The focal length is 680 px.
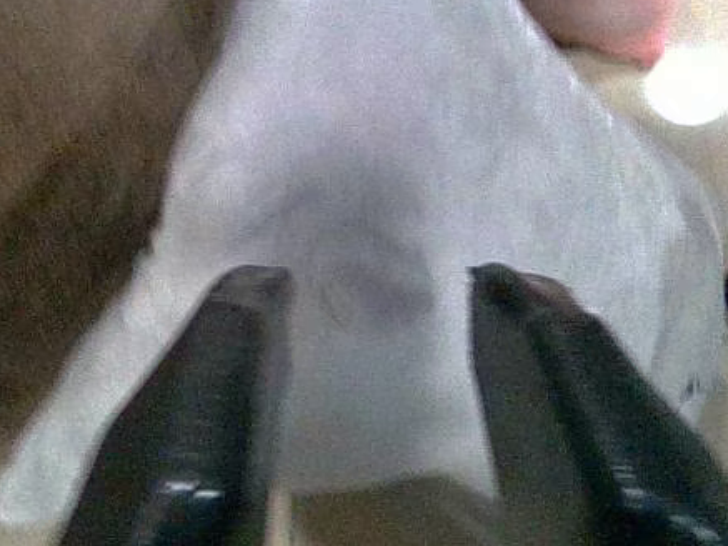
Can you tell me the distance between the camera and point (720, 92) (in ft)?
1.881

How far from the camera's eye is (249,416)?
6.6 centimetres

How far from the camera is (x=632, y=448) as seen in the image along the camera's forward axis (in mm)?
64

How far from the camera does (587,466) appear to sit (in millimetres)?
64

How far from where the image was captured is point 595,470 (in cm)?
6.3

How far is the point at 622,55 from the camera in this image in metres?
0.544

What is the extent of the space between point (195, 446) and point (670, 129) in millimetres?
590

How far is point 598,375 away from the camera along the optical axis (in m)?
0.072

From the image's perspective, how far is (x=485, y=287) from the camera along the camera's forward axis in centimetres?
10.4

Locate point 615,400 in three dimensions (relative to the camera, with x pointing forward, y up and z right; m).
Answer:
(0.069, -0.013, 0.025)

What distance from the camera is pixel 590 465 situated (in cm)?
6.4

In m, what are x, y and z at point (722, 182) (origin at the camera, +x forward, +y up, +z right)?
(0.565, 0.075, 0.296)

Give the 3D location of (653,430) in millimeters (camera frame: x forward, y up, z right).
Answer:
(66, -15, 27)
